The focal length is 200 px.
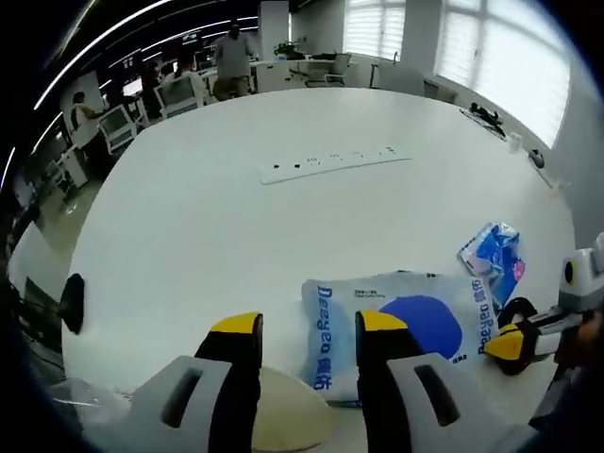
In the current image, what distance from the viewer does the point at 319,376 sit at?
4.75 inches

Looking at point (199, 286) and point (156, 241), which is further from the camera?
point (156, 241)

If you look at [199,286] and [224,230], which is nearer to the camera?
[199,286]

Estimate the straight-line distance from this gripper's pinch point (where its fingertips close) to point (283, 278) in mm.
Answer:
71

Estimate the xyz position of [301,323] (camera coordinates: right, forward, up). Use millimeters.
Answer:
(-7, 165, -88)

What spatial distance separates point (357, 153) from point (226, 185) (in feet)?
0.76

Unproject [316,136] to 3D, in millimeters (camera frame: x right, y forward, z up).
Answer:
(16, 382, 182)

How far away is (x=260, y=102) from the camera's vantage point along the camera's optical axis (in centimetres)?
56.2

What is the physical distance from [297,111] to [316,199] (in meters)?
0.35

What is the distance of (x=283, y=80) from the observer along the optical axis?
2.34m

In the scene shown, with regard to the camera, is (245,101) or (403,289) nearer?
(403,289)

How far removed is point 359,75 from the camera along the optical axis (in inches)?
90.49

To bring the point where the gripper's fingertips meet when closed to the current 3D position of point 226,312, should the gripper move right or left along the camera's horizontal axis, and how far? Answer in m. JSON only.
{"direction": "left", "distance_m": 0.076}

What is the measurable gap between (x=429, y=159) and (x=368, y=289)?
336 millimetres

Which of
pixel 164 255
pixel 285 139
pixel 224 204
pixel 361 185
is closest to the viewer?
pixel 164 255

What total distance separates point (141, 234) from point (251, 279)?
0.20 m

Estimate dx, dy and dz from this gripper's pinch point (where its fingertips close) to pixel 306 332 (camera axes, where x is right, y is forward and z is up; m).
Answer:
(0.000, 0.035, -0.045)

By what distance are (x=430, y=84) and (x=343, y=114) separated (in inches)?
70.89

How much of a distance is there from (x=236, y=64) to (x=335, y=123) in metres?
2.23

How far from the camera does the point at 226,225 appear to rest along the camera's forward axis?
0.23 m

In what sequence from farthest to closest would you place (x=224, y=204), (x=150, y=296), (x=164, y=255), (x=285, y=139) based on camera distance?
(x=285, y=139) > (x=224, y=204) > (x=164, y=255) > (x=150, y=296)

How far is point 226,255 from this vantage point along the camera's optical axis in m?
0.21

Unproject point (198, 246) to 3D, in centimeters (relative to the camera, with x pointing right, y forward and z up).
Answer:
(-13.2, 21.3, -2.6)

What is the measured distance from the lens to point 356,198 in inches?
10.42

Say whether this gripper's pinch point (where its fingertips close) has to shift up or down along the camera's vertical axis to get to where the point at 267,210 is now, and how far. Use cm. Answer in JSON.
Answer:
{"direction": "up", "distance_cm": 6.8}

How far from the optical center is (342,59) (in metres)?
2.14

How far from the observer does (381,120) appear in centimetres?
47.1
